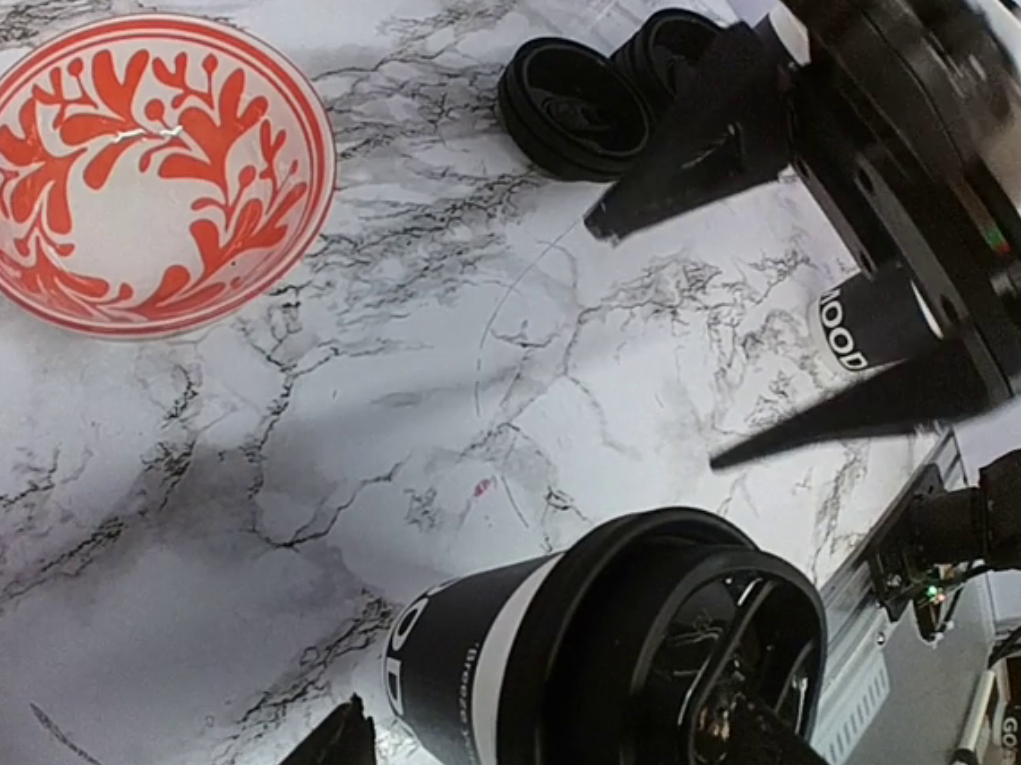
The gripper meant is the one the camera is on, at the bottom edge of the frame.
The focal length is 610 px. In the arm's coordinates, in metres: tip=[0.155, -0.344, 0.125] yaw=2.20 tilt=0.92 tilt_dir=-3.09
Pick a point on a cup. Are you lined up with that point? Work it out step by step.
Cup: at (547, 672)
Spot straight below the gripper: (540, 732)
Offset right in the picture: about 0.002 m
Offset up in the picture: about 0.011 m
Picture right, in the arm's axes = (cos(yaw), sin(yaw)) = (cos(2.20), sin(2.20)) = (-0.589, 0.808)
Picture up, in the arm's axes = (-sin(yaw), cos(yaw)) = (-0.808, -0.589)
Move = offset right * picture right + offset up * picture up = 0.002 * (-0.589, 0.808) + 0.011 * (-0.808, -0.589) = (-0.010, -0.005) m
Target = tip + move = (0.155, -0.344) + (-0.010, -0.005) = (0.145, -0.349) m
Length of the move = sqrt((-0.010)^2 + (-0.005)^2) = 0.011 m
Lined up (within 0.02 m)? 0.011 < 0.02, so yes
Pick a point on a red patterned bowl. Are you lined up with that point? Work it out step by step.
Red patterned bowl: at (149, 162)
Spot straight below the gripper: (540, 732)
Offset right in the picture: about -0.097 m
Offset up in the picture: about 0.162 m
Picture right, in the arm's axes = (cos(yaw), sin(yaw)) = (cos(2.20), sin(2.20)) = (-0.589, 0.808)
Picture up, in the arm's axes = (-sin(yaw), cos(yaw)) = (-0.808, -0.589)
Move = offset right * picture right + offset up * picture up = -0.097 * (-0.589, 0.808) + 0.162 * (-0.808, -0.589) = (-0.074, -0.174) m
Target = tip + move = (0.155, -0.344) + (-0.074, -0.174) = (0.081, -0.518) m
Length of the move = sqrt((-0.074)^2 + (-0.174)^2) = 0.189 m
Lined up (within 0.02 m)? 0.189 >= 0.02, so no
